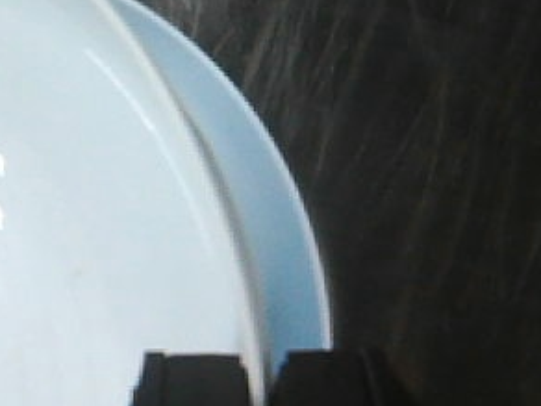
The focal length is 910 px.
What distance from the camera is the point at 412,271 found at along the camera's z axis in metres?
0.217

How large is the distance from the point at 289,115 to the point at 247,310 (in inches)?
4.22

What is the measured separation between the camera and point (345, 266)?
21.9 cm

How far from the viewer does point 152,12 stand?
9.32 inches

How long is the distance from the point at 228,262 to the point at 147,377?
0.117ft

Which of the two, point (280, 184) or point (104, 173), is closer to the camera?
point (104, 173)

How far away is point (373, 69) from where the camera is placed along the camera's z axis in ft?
0.750

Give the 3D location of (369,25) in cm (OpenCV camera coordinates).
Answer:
(2.5, -4.5, 23.1)

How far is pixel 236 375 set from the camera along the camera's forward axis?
0.105 metres

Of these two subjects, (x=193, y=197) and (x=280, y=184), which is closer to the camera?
(x=193, y=197)

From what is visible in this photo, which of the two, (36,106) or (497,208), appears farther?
(497,208)

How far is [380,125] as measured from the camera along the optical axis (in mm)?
225

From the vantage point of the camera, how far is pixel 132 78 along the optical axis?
139 mm

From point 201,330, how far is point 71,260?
2.6cm

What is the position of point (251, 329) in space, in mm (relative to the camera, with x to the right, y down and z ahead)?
(-3, 17, 123)

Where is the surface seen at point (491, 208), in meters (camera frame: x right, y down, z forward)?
(0.052, 0.001, 0.218)

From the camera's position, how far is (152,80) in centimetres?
14.0

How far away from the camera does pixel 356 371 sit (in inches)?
4.13

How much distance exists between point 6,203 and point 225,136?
80 mm

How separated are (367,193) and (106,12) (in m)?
0.104

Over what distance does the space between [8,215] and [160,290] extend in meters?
0.030
